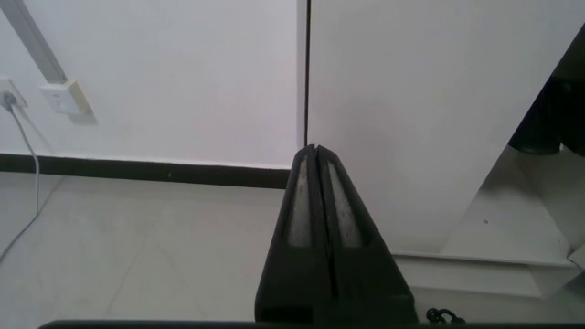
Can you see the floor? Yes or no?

Yes.

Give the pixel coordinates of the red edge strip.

No red edge strip in view, so I can't say.

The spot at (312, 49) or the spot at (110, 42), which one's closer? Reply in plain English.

The spot at (110, 42) and the spot at (312, 49) differ in depth, and the closer of them is the spot at (312, 49).

